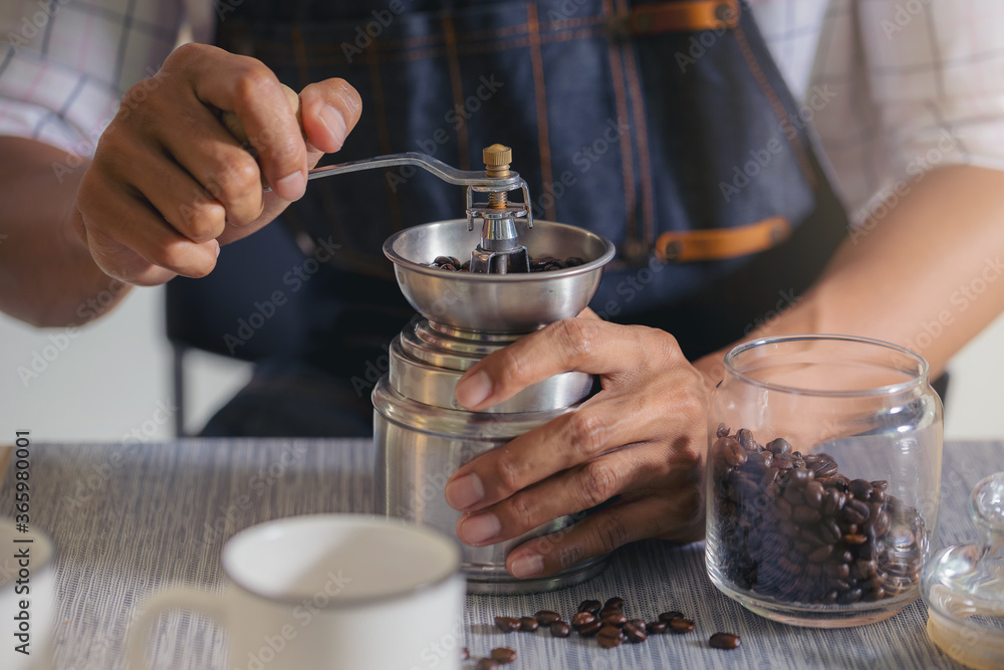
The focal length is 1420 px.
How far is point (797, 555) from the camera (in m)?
0.55
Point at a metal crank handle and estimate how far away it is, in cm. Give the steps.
Position in the image: (422, 164)
Edge pixels: (265, 186), (520, 180)
Size in pixels = sqrt((520 - 265)^2 + (186 - 180)^2) = 255 px
Physical size: about 10.5 cm
Distance = focal length * physical size / size in pixels = 1420 * 10.5 / 255 = 58.5 cm
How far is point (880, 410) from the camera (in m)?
0.56
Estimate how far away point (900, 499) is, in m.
0.57
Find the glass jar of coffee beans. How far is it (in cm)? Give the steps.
Position in the image: (823, 478)
Edge pixels: (815, 625), (829, 336)
Size in pixels = sqrt((829 - 815)^2 + (625 - 336)^2) = 289 px
Physical size: about 11.5 cm
Distance = focal length * physical size / size in pixels = 1420 * 11.5 / 289 = 56.5 cm
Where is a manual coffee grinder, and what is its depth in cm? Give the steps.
Position in the image: (470, 338)
Edge pixels: (470, 591), (494, 145)
Size in pixels = sqrt((494 - 470)^2 + (591 - 145)^2) = 447 px
Physical size: about 18.3 cm
Distance = focal length * physical size / size in pixels = 1420 * 18.3 / 447 = 58.1 cm
